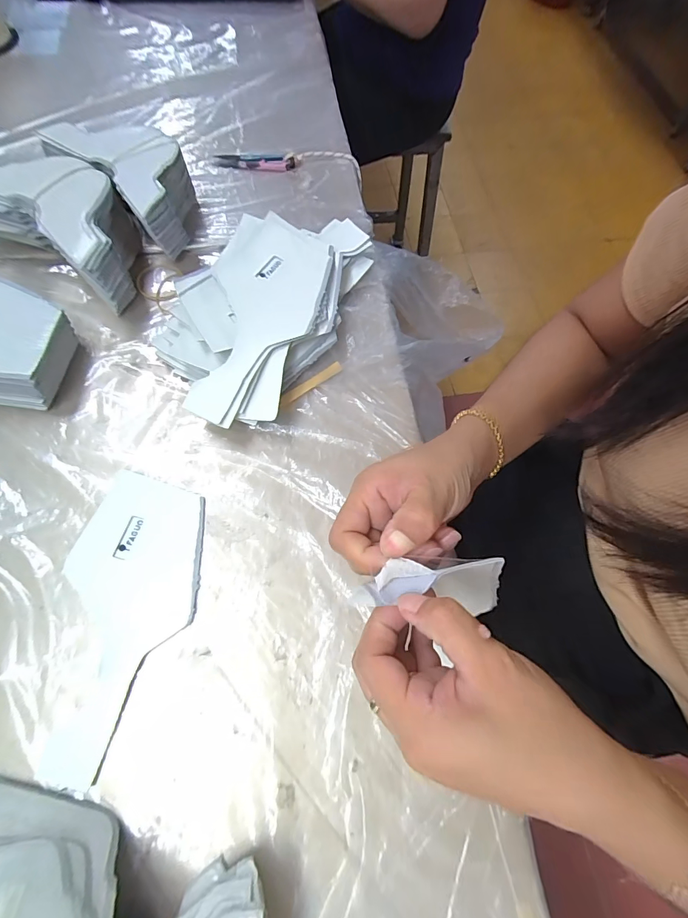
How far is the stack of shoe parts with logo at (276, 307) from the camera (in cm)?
37.9
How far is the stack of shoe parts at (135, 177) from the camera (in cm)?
41.6
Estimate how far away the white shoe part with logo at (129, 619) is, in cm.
29.2
